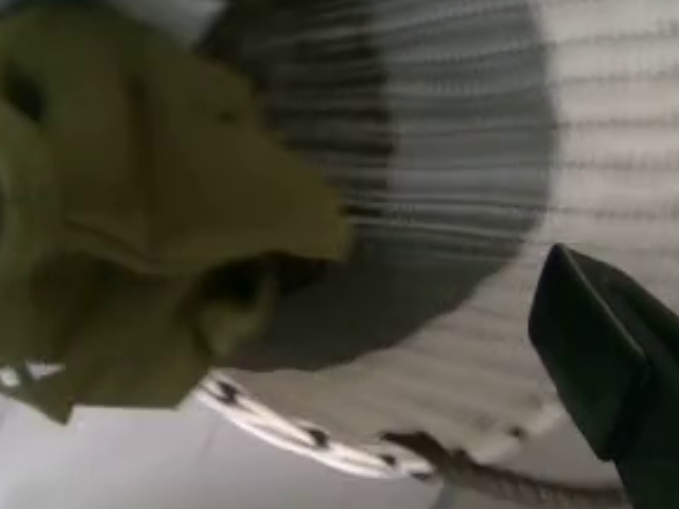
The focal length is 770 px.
Q: From where this photo was taken, how far away is the point at 418,173? (in cm)
A: It's roughly 70.2 centimeters from the lens.
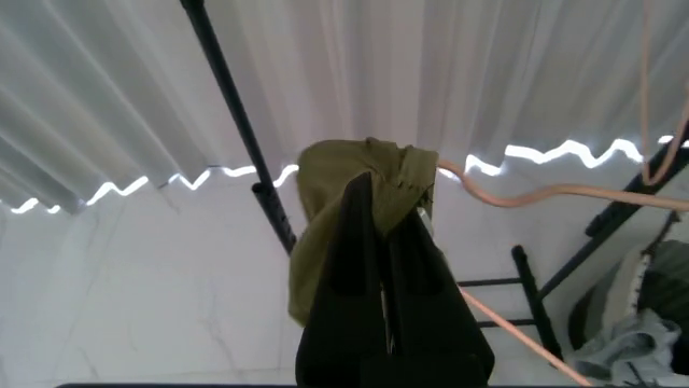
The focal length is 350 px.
Q: From where this photo was taken, how far away is the point at 282,364? (in cm)
A: It's roughly 114.8 centimeters from the lens.
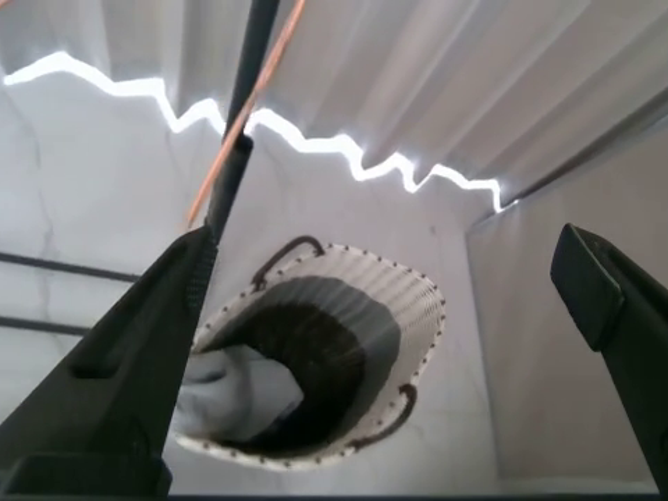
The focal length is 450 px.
Q: From where this photo was taken, how far away is the point at 649,164? (in cm)
A: It's roughly 104.6 centimeters from the lens.
